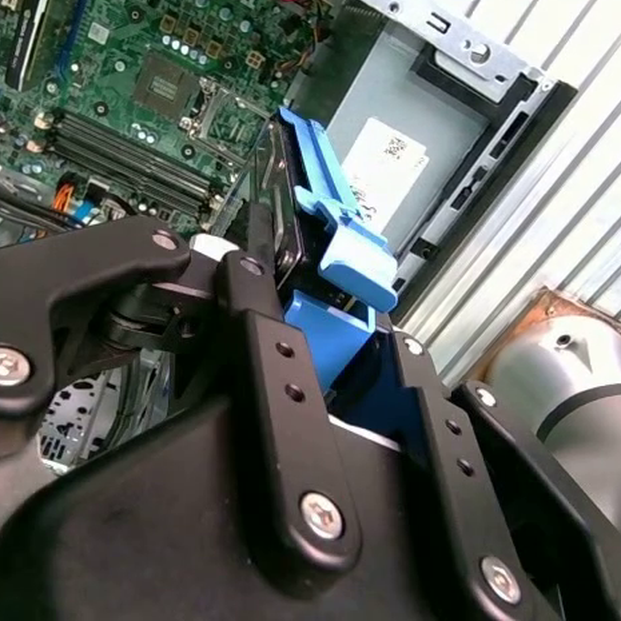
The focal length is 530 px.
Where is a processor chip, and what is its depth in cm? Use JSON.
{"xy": [166, 87], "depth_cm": 40.4}
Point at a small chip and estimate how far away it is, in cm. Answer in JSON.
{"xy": [100, 32], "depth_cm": 38.5}
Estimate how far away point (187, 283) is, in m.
0.106
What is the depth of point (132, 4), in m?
0.376
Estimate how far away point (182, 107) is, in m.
0.412
